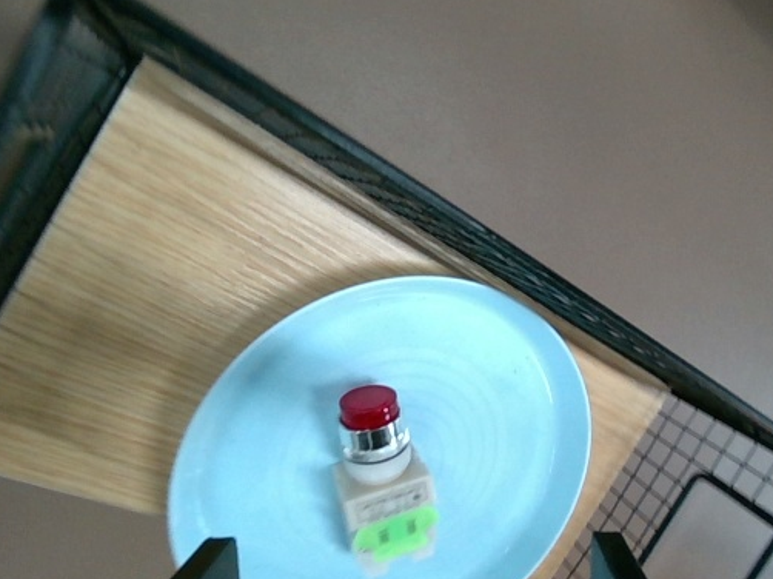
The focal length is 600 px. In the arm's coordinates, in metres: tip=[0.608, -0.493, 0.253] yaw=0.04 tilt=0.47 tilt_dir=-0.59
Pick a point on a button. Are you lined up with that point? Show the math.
Button: at (379, 478)
Going straight down, the gripper lands at: (354, 423)
Offset right in the image: about 0.008 m
Offset up in the image: about -0.025 m
Image right, in the arm's axes = (cos(yaw), sin(yaw)) = (cos(0.04), sin(0.04)) = (0.999, 0.040)
Image up, in the arm's axes = (-sin(yaw), cos(yaw)) = (-0.040, 0.999)
Move = offset right * image right + offset up * image up = 0.008 * (0.999, 0.040) + (-0.025) * (-0.040, 0.999) = (0.009, -0.025) m
Goal = tip + move = (0.608, -0.493) + (0.009, -0.025) = (0.617, -0.518) m
Length of the move = sqrt(0.009^2 + (-0.025)^2) = 0.027 m
Lined up (within 0.02 m)? 0.027 >= 0.02, so no
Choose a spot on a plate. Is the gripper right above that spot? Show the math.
Plate: at (482, 393)
Going straight down, the gripper lands at: (354, 423)
Offset right in the image: about 0.065 m
Offset up in the image: about -0.013 m (measured in the arm's xy plane; from this camera angle, the point appears above the landing spot)
Image right, in the arm's axes = (cos(yaw), sin(yaw)) = (cos(0.04), sin(0.04)) = (0.999, 0.040)
Image up, in the arm's axes = (-sin(yaw), cos(yaw)) = (-0.040, 0.999)
Move = offset right * image right + offset up * image up = 0.065 * (0.999, 0.040) + (-0.013) * (-0.040, 0.999) = (0.065, -0.010) m
Goal = tip + move = (0.608, -0.493) + (0.065, -0.010) = (0.673, -0.503) m
Length of the move = sqrt(0.065^2 + (-0.010)^2) = 0.066 m
Lined up (within 0.02 m)? 0.066 >= 0.02, so no
